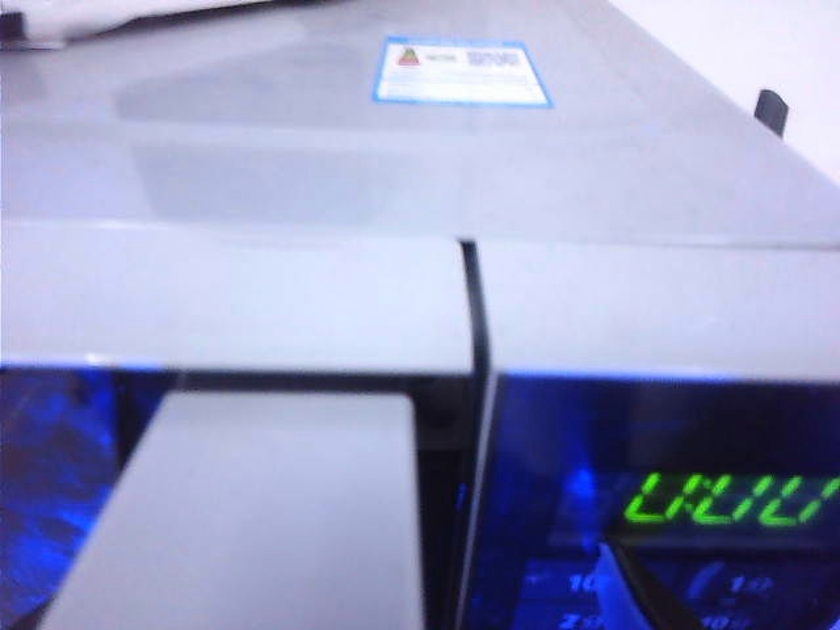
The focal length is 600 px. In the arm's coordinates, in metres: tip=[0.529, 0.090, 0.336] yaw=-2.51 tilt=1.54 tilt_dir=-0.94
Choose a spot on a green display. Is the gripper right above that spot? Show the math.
Green display: pixel (704, 499)
Where the gripper would land: (371, 545)
Offset right in the picture ≈ 0.052 m
Offset up in the picture ≈ 0.003 m
Picture right, in the arm's axes = (cos(yaw), sin(yaw)) = (cos(-2.51), sin(-2.51)) = (-0.807, -0.590)
Picture up, in the arm's axes = (-sin(yaw), cos(yaw)) = (0.590, -0.807)
Move = offset right * picture right + offset up * picture up = 0.052 * (-0.807, -0.590) + 0.003 * (0.590, -0.807) = (-0.040, -0.033) m
Target = tip + move = (0.529, 0.090) + (-0.040, -0.033) = (0.489, 0.057) m
Distance to move = sqrt((-0.040)^2 + (-0.033)^2) = 0.052 m
Lined up (within 0.02 m)? 0.052 >= 0.02, so no
